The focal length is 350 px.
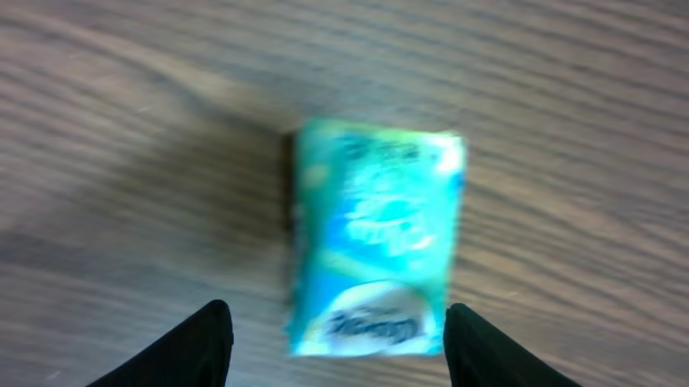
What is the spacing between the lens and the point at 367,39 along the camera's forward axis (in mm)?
130

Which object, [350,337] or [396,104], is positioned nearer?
[350,337]

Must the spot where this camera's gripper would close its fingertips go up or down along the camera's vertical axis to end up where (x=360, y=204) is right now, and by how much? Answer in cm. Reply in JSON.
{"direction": "up", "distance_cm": 3.1}

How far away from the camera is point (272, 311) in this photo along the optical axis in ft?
0.434

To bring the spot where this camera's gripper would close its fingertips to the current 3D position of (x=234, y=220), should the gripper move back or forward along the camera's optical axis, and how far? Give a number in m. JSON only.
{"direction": "forward", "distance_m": 0.032}

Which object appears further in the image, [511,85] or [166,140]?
[511,85]

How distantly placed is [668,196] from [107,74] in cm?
23.9

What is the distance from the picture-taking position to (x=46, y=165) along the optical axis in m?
0.114

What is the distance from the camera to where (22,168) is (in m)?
0.113

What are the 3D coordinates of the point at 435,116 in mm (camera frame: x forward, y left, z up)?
(138, -37, 30)

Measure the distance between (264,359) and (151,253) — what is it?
0.058 meters

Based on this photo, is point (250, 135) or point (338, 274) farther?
point (250, 135)

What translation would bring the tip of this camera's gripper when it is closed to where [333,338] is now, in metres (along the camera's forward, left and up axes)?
(0.011, 0.002, -0.009)

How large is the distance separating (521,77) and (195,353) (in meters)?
0.150

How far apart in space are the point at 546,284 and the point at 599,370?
0.054m

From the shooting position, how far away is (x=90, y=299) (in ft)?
0.395

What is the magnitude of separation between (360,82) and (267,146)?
4.2 cm

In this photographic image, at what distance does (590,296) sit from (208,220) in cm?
16.9

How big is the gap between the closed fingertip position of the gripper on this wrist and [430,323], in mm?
31

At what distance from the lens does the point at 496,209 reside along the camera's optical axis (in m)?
0.146

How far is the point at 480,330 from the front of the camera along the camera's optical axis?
74 millimetres

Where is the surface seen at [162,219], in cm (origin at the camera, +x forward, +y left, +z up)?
(12.2, 6.3, -1.0)

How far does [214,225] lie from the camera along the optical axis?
12.6 cm

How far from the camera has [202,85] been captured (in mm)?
121

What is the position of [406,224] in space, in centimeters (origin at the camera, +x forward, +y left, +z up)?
(10.2, -1.9, -0.9)
